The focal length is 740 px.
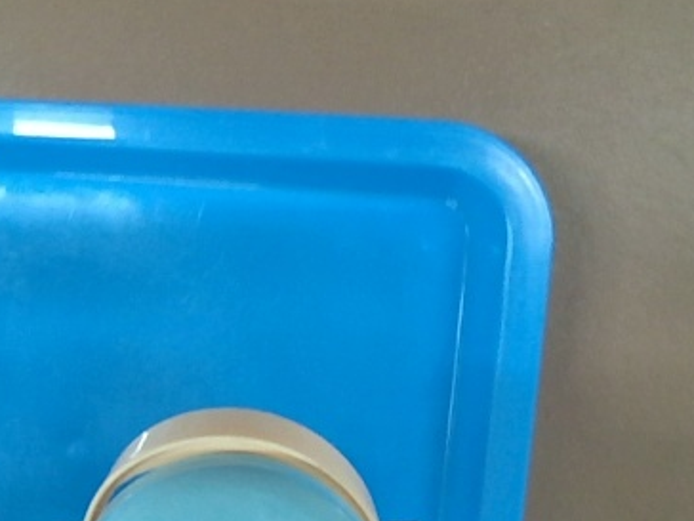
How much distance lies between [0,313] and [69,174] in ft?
0.208

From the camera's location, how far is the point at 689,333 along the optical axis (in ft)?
0.864

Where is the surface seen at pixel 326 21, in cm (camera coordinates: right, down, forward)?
(-0.8, -8.4, 26.4)

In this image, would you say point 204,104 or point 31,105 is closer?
point 31,105

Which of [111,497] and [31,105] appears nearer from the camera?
[111,497]

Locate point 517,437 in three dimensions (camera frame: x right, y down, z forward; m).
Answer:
(0.054, 0.057, 0.240)

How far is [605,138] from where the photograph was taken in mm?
260

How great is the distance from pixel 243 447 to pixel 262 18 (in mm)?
179

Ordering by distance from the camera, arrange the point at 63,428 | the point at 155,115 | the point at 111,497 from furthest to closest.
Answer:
the point at 63,428, the point at 155,115, the point at 111,497

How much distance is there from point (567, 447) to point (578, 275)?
2.44 inches

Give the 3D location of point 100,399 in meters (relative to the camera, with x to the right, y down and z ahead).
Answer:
(-0.097, 0.055, 0.281)

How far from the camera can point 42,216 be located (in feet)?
0.909

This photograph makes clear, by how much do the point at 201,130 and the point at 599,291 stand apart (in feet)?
0.483

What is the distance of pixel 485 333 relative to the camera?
24.8 cm

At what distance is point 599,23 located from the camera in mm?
257

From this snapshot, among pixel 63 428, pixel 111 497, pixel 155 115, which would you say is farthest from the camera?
pixel 63 428

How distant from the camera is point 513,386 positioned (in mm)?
239

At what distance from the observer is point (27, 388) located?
0.284 m

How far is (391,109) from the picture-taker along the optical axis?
0.870 feet

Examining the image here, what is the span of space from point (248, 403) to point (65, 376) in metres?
0.075

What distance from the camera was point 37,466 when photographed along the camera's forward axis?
0.941 feet

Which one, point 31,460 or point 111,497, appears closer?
point 111,497

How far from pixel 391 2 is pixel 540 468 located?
17.4cm
